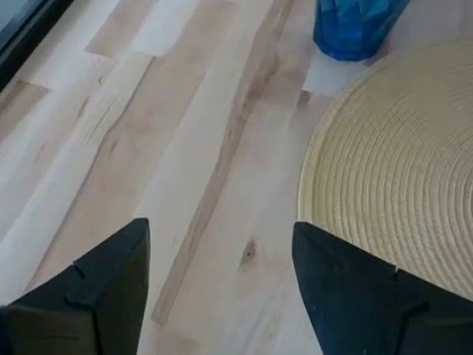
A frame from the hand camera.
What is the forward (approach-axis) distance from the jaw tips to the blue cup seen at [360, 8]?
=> About 0.22 m.
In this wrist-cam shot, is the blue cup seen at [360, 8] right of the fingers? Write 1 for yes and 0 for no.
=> 1
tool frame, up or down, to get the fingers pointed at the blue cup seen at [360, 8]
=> Up.
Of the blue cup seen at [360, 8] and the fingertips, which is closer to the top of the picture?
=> The blue cup seen at [360, 8].
